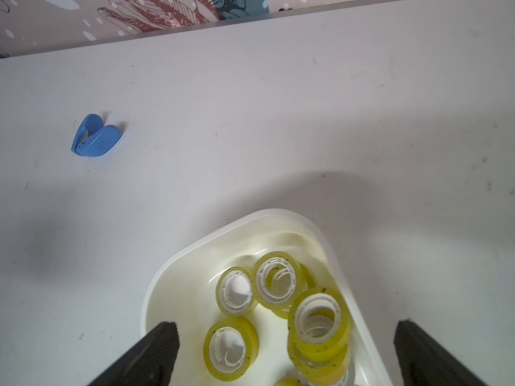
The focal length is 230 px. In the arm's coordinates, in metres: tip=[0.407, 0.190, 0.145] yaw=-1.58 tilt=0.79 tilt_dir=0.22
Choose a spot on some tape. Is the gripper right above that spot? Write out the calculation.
Tape: at (232, 337)
Spot straight below the gripper: (312, 306)
Offset right in the image: about -0.083 m
Offset up in the image: about -0.032 m
Image right, in the arm's axes = (cos(yaw), sin(yaw)) = (cos(-1.58), sin(-1.58)) = (-0.009, -1.000)
Image up, in the arm's axes = (-sin(yaw), cos(yaw)) = (1.000, -0.009)
Move = offset right * image right + offset up * image up = -0.083 * (-0.009, -1.000) + (-0.032) * (1.000, -0.009) = (-0.031, 0.083) m
New position = tip + move = (0.407, 0.190) + (-0.031, 0.083) = (0.376, 0.273) m
Length of the move = sqrt((-0.031)^2 + 0.083^2) = 0.089 m
Lined up (within 0.02 m)? 0.089 >= 0.02, so no
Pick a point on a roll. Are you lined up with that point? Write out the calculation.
Roll: at (318, 317)
Spot straight below the gripper: (312, 306)
Offset right in the image: about 0.004 m
Offset up in the image: about -0.008 m
Image right, in the arm's axes = (cos(yaw), sin(yaw)) = (cos(-1.58), sin(-1.58)) = (-0.009, -1.000)
Image up, in the arm's axes = (-sin(yaw), cos(yaw)) = (1.000, -0.009)
Move = offset right * image right + offset up * image up = 0.004 * (-0.009, -1.000) + (-0.008) * (1.000, -0.009) = (-0.008, -0.004) m
New position = tip + move = (0.407, 0.190) + (-0.008, -0.004) = (0.399, 0.186) m
Length of the move = sqrt((-0.008)^2 + (-0.004)^2) = 0.009 m
Lined up (within 0.02 m)? 0.009 < 0.02, so yes
